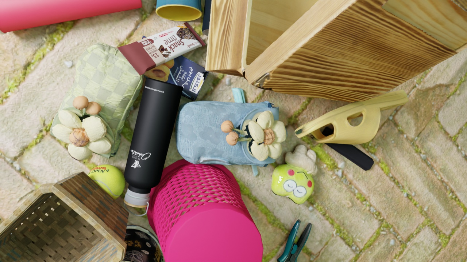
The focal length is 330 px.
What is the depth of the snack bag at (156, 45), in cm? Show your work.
Opposite edges: (128, 62), (194, 30)
Real size parallel to the image plane ≈ 12.2 cm
Size in pixels = √((194 − 128)² + (62 − 30)²) = 73 px
Depth = focal length × real size ÷ size in pixels = 330 × 12.2 ÷ 73 = 55.2 cm
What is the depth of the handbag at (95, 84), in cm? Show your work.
Opposite edges: (93, 45), (55, 136)
Real size parallel to the image plane ≈ 15.6 cm
Size in pixels = √((93 − 55)² + (136 − 45)²) = 99 px
Depth = focal length × real size ÷ size in pixels = 330 × 15.6 ÷ 99 = 52.0 cm
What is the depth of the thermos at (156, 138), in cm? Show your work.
Opposite edges: (167, 83), (137, 215)
Real size parallel to the image plane ≈ 22.6 cm
Size in pixels = √((167 − 137)² + (215 − 83)²) = 135 px
Depth = focal length × real size ÷ size in pixels = 330 × 22.6 ÷ 135 = 55.2 cm
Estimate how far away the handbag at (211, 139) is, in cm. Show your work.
Opposite edges: (177, 118), (278, 119)
Real size parallel to the image plane ≈ 17.6 cm
Size in pixels = √((278 − 177)² + (119 − 118)²) = 101 px
Depth = focal length × real size ÷ size in pixels = 330 × 17.6 ÷ 101 = 57.5 cm
